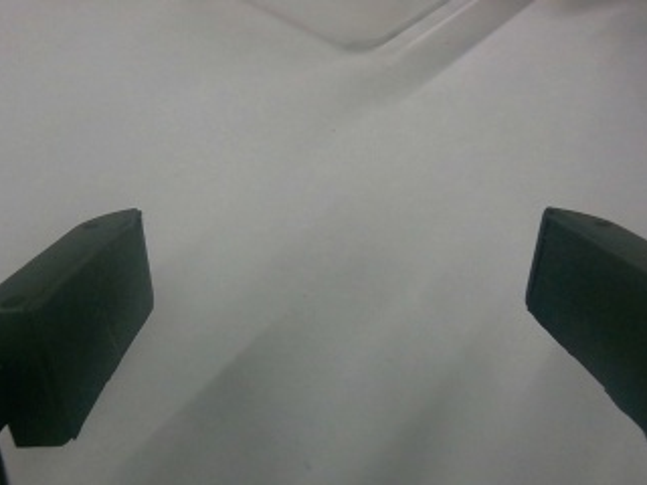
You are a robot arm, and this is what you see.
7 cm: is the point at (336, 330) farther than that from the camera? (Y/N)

Y.

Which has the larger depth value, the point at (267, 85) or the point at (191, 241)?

The point at (267, 85).

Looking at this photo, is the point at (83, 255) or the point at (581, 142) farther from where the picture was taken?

The point at (581, 142).

